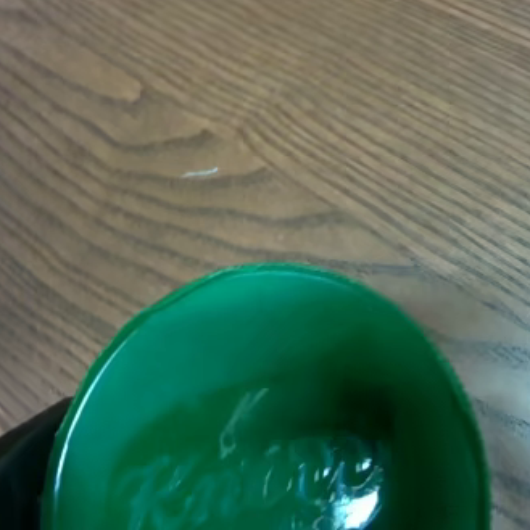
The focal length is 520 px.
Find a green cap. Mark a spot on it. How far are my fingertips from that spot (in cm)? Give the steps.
Where the fingertips would meet: pixel (340, 429), depth ≈ 9.5 cm
Green cap: pixel (269, 414), depth ≈ 7.9 cm
Ahead = object depth - fingertip depth = 7.9 - 9.5 = -1.6 cm
Right of the fingertips ≈ -1.1 cm
Down from the fingertips ≈ -0.8 cm
Distance = √(ahead² + right² + down²) = √((-1.6)² + (-1.1)² + (-0.8)²) = 2.1 cm
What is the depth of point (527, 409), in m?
0.15
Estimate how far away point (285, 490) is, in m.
0.08
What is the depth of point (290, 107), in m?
0.20
